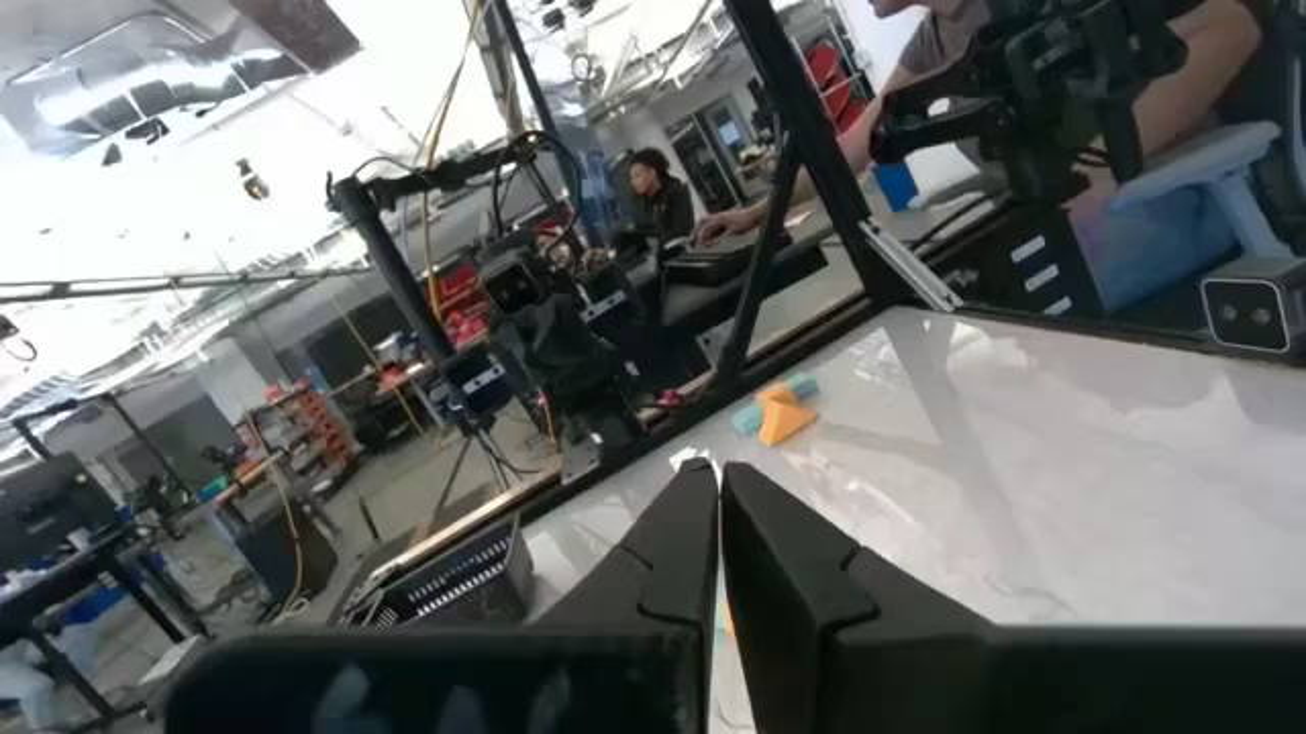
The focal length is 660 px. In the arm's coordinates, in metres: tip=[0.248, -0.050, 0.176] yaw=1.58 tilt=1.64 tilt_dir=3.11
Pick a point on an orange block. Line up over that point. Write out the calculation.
Orange block: at (786, 418)
Spot straight below the gripper: below the image
Error right in the image ≈ 0.017 m
Error up in the image ≈ 0.390 m
Image right, in the arm's axes = (cos(yaw), sin(yaw)) = (cos(1.58), sin(1.58)) = (-0.009, 1.000)
Image up, in the arm's axes = (-sin(yaw), cos(yaw)) = (-1.000, -0.009)
Move = error right · image right + error up · image up = 0.017 · (-0.009, 1.000) + 0.390 · (-1.000, -0.009) = (-0.390, 0.013) m
Goal = tip + move = (0.248, -0.050) + (-0.390, 0.013) = (-0.142, -0.037) m
Distance to move = √((-0.390)² + 0.013²) = 0.390 m
Lined up before the move (within 0.02 m)? 0.390 ≥ 0.02, so no
